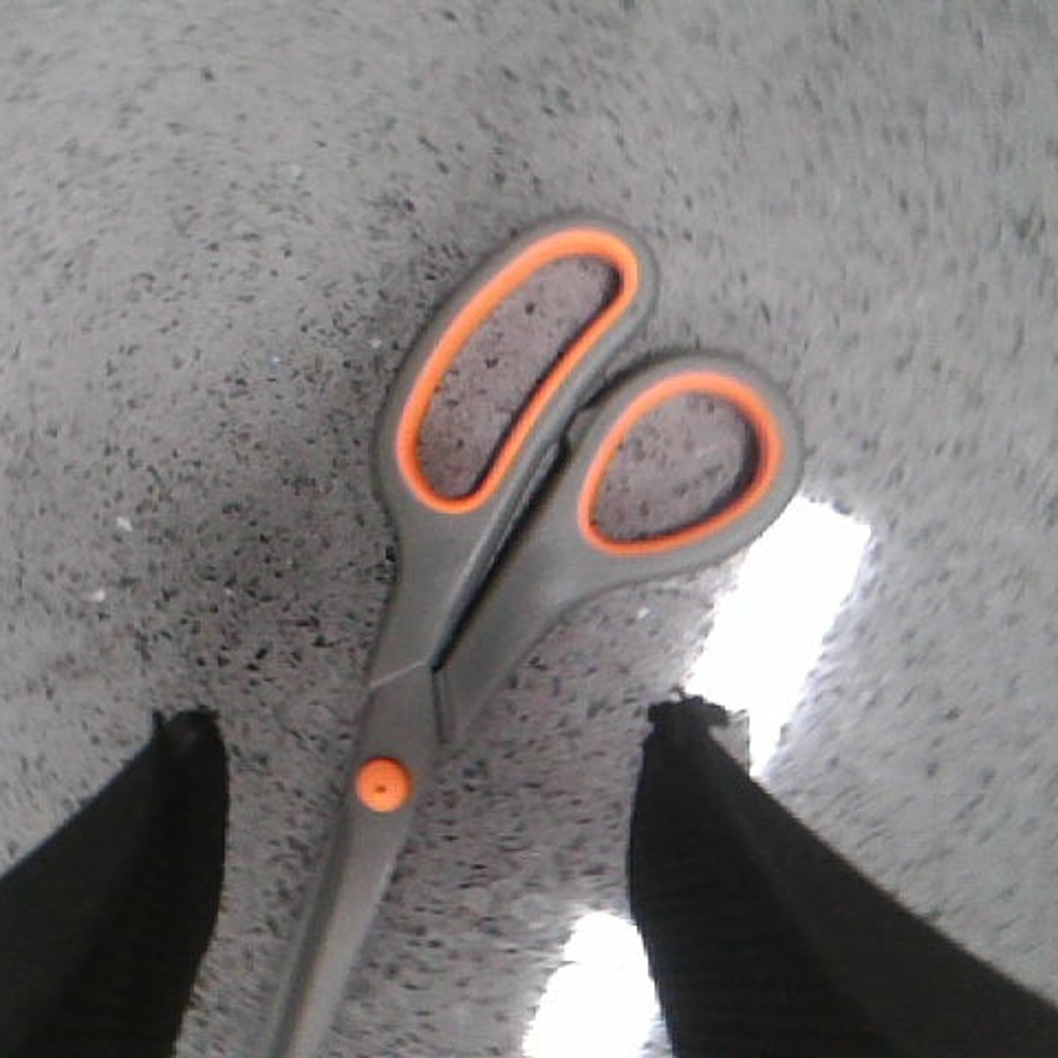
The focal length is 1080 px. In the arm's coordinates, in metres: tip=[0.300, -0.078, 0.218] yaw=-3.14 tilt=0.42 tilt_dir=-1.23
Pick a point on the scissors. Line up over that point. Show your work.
Scissors: pixel (501, 556)
Going straight down, the gripper lands at: (491, 672)
Offset right in the picture: about 0.001 m
Offset up in the picture: about 0.022 m
Picture right, in the arm's axes = (cos(yaw), sin(yaw)) = (cos(-3.14), sin(-3.14)) = (-1.000, -0.002)
Picture up, in the arm's axes = (-sin(yaw), cos(yaw)) = (0.002, -1.000)
Move = offset right * picture right + offset up * picture up = 0.001 * (-1.000, -0.002) + 0.022 * (0.002, -1.000) = (-0.001, -0.022) m
Target = tip + move = (0.300, -0.078) + (-0.001, -0.022) = (0.299, -0.100) m
Distance to move = sqrt((-0.001)^2 + (-0.022)^2) = 0.022 m
Lined up to begin with (within 0.02 m)? 0.022 >= 0.02, so no
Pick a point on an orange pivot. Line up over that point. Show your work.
Orange pivot: pixel (382, 781)
Going straight down, the gripper lands at: (491, 672)
Offset right in the picture: about -0.021 m
Offset up in the picture: about -0.022 m
Picture right, in the arm's axes = (cos(yaw), sin(yaw)) = (cos(-3.14), sin(-3.14)) = (-1.000, -0.002)
Picture up, in the arm's axes = (-sin(yaw), cos(yaw)) = (0.002, -1.000)
Move = offset right * picture right + offset up * picture up = -0.021 * (-1.000, -0.002) + (-0.022) * (0.002, -1.000) = (0.021, 0.022) m
Target = tip + move = (0.300, -0.078) + (0.021, 0.022) = (0.321, -0.056) m
Distance to move = sqrt(0.021^2 + 0.022^2) = 0.030 m
Lined up to begin with (within 0.02 m)? 0.030 >= 0.02, so no
